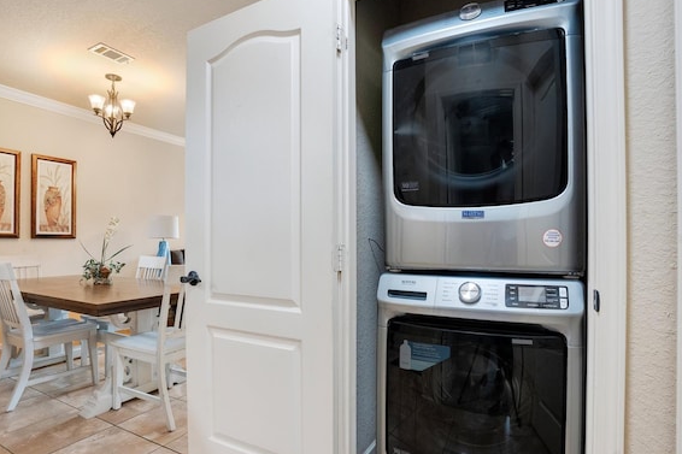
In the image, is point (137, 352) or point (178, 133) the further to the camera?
point (178, 133)

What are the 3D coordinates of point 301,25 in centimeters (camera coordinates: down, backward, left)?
(-76, -141, 15)

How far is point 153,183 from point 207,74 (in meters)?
4.12

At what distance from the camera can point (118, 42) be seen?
2.85 metres

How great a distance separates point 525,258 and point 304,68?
1035 millimetres

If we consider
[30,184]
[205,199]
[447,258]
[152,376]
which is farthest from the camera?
[30,184]

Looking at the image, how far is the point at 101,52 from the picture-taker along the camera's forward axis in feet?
9.81

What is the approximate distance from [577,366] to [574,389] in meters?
0.07

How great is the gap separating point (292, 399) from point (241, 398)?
25 centimetres

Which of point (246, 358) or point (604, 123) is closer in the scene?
point (604, 123)

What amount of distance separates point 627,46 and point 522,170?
41 centimetres

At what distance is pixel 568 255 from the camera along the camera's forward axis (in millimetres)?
1144

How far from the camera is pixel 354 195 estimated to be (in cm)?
143

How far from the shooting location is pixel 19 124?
3779 mm

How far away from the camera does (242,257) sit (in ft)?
4.95

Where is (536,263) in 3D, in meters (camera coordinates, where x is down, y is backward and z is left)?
(0.12, -1.18, -0.62)

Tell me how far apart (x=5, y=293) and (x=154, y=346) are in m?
1.15

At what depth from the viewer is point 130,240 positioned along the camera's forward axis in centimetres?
489

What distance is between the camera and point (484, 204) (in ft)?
4.17

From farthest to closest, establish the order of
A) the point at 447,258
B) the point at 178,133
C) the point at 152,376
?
the point at 178,133, the point at 152,376, the point at 447,258

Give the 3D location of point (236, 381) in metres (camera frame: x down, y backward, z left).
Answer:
(0.65, -1.51, 0.44)

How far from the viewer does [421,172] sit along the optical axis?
138cm

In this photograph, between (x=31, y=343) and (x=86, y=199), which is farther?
(x=86, y=199)
